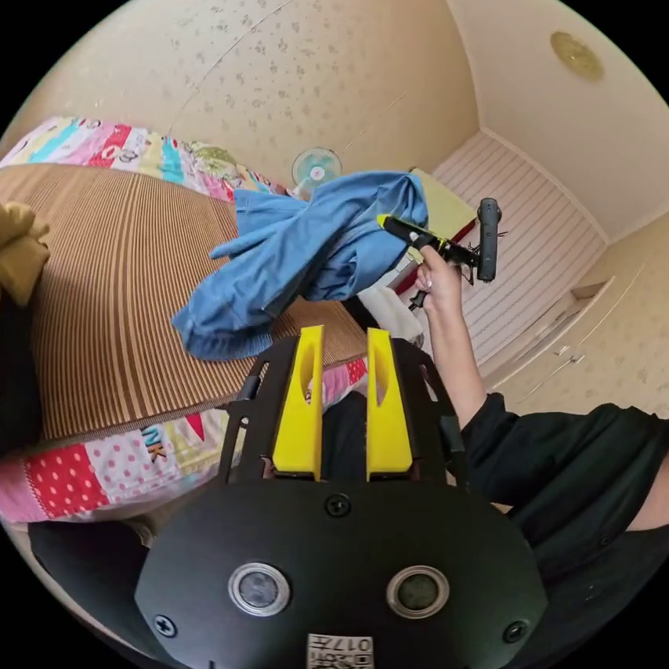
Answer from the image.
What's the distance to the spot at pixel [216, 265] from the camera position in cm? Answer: 48.6 cm.
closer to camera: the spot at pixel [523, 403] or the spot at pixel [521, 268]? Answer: The spot at pixel [523, 403].
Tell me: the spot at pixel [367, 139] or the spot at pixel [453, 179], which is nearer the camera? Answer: The spot at pixel [367, 139].
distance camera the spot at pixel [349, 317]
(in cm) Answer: 83.2 cm.
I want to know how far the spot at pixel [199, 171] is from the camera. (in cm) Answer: 75.8 cm.
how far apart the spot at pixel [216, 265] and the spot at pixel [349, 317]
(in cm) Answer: 50.2 cm.
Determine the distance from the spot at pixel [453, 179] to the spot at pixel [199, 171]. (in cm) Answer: 267.6 cm.
